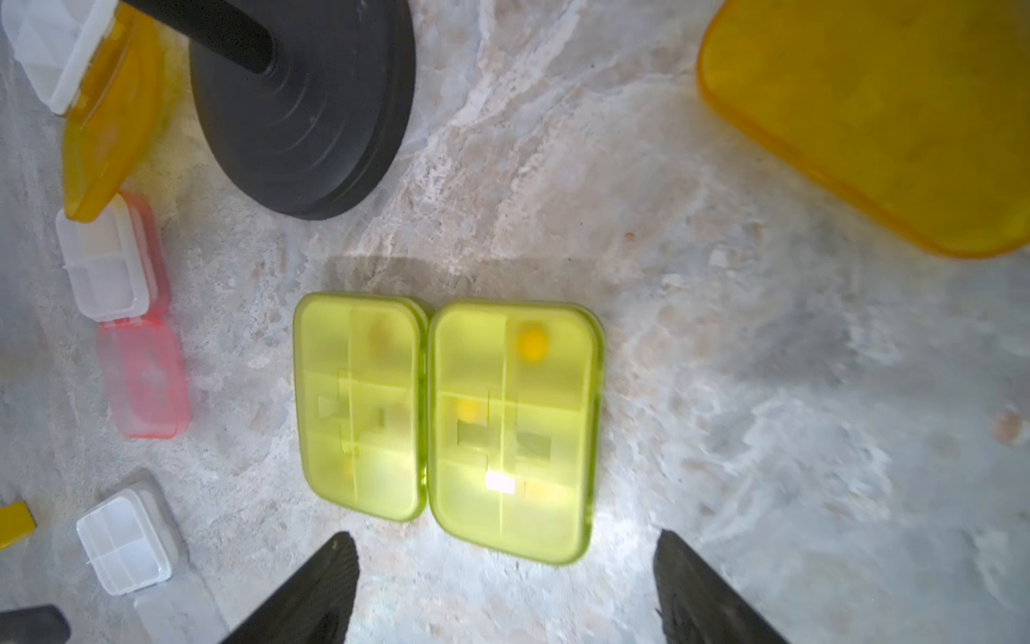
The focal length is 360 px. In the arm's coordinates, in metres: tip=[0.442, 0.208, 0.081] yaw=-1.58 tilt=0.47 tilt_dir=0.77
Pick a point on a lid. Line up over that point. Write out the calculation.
Lid: pixel (516, 358)
Going straight down, the gripper lands at: (543, 464)
Gap right in the image ≈ -0.010 m
Gap up in the image ≈ 0.039 m
Image right, in the arm's axes = (cos(yaw), sin(yaw)) = (cos(-1.58), sin(-1.58)) = (-0.009, -1.000)
Image up, in the arm's axes = (-sin(yaw), cos(yaw)) = (1.000, -0.009)
Move = gap right · image right + gap up · image up = -0.010 · (-0.009, -1.000) + 0.039 · (1.000, -0.009) = (0.039, 0.010) m
Goal = tip + move = (0.442, 0.208) + (0.039, 0.010) = (0.481, 0.218) m
Distance to move = √(0.039² + 0.010²) = 0.040 m
Already lined up (within 0.02 m)? 0.040 ≥ 0.02, so no
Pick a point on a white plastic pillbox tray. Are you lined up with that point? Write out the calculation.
White plastic pillbox tray: pixel (126, 538)
Going straight down, the gripper lands at: (543, 464)
Gap right in the image ≈ -0.304 m
Gap up in the image ≈ -0.103 m
Image right, in the arm's axes = (cos(yaw), sin(yaw)) = (cos(-1.58), sin(-1.58)) = (-0.009, -1.000)
Image up, in the arm's axes = (-sin(yaw), cos(yaw)) = (1.000, -0.009)
Move = gap right · image right + gap up · image up = -0.304 · (-0.009, -1.000) + (-0.103) · (1.000, -0.009) = (-0.100, 0.305) m
Goal = tip + move = (0.442, 0.208) + (-0.100, 0.305) = (0.342, 0.513) m
Distance to move = √((-0.100)² + 0.305²) = 0.321 m
Lined up (within 0.02 m)? 0.321 ≥ 0.02, so no
